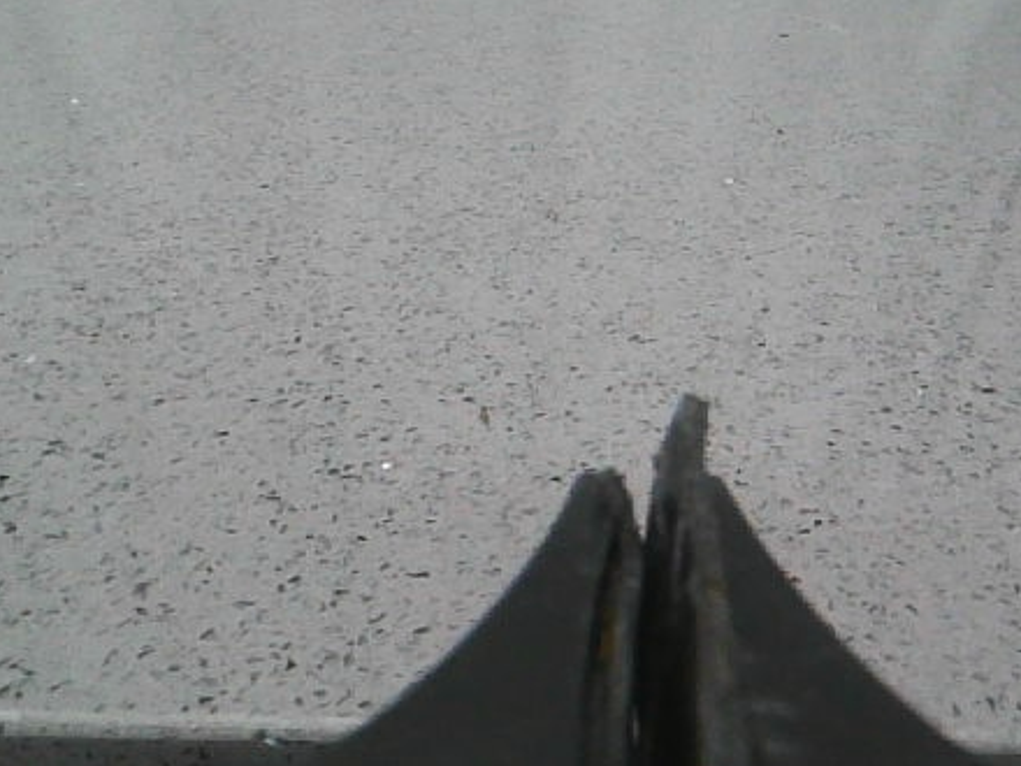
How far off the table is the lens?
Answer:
approx. 15.0 cm
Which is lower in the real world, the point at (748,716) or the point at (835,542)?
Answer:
the point at (835,542)
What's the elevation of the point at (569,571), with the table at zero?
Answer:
approx. 8.5 cm
